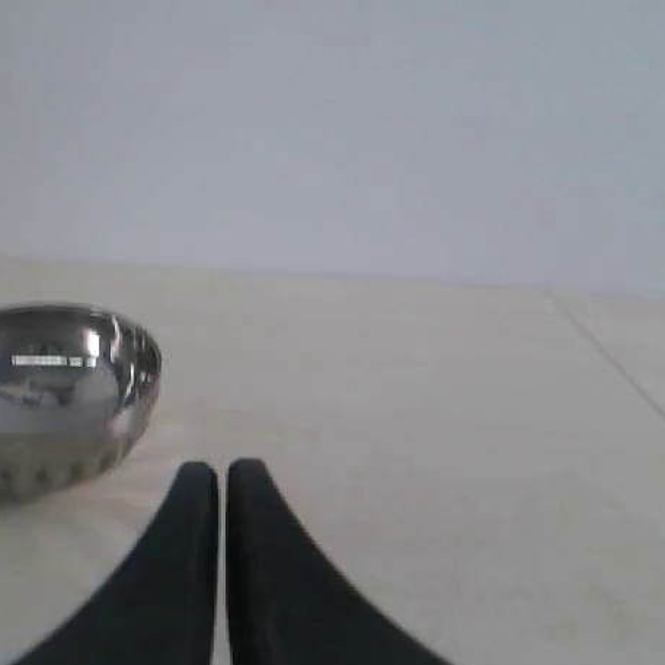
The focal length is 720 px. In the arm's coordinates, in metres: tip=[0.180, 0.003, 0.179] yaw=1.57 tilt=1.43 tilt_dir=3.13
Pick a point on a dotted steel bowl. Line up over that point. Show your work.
Dotted steel bowl: at (37, 395)
Spot straight below the gripper: below the image
Gap right in the image ≈ -0.105 m
Gap up in the image ≈ 0.289 m
Image right, in the arm's axes = (cos(yaw), sin(yaw)) = (cos(1.57), sin(1.57)) = (0.001, 1.000)
Image up, in the arm's axes = (-sin(yaw), cos(yaw)) = (-1.000, 0.001)
Move = gap right * image right + gap up * image up = -0.105 * (0.001, 1.000) + 0.289 * (-1.000, 0.001) = (-0.289, -0.105) m
New position = tip + move = (0.180, 0.003) + (-0.289, -0.105) = (-0.109, -0.102) m
Distance to move = sqrt((-0.289)^2 + (-0.105)^2) = 0.307 m
Lined up before moving (within 0.02 m)? 0.307 >= 0.02, so no
